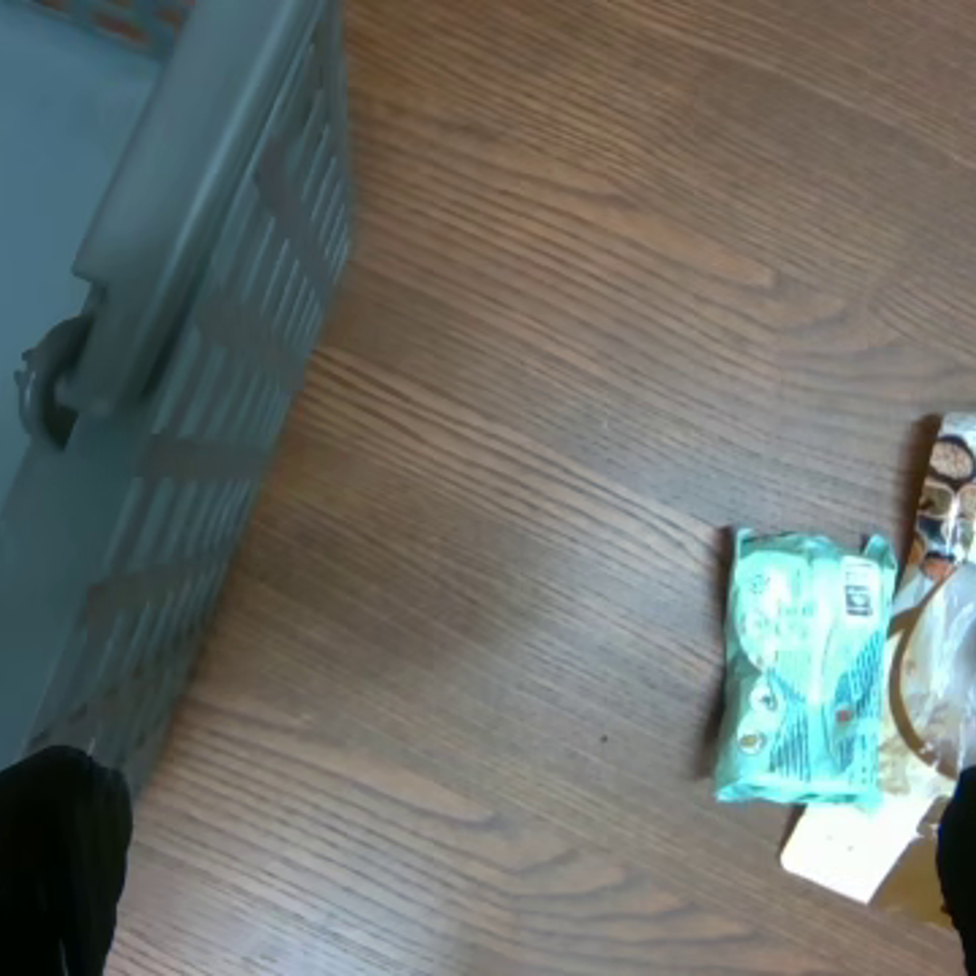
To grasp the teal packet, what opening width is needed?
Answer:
Maybe 0.070 meters.
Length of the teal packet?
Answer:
I'd put the teal packet at 0.115 meters.
